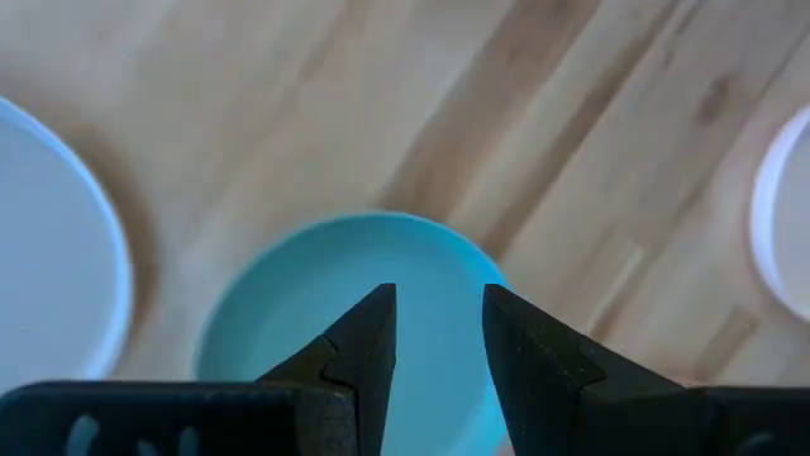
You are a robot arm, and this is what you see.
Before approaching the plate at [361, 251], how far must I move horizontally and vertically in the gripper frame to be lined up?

The gripper should go 37mm to the left and 34mm down.

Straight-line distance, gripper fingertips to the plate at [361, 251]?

That's about 127mm.

